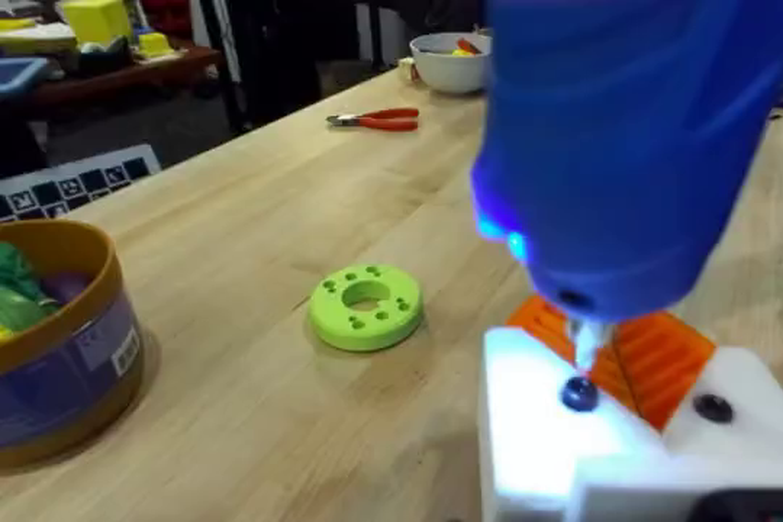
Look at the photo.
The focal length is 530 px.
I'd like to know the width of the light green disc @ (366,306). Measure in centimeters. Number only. 8.9
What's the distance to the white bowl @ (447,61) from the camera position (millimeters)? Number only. 809
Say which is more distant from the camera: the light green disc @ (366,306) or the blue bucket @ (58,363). light green disc
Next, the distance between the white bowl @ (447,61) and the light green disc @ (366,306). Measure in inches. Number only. 20.3
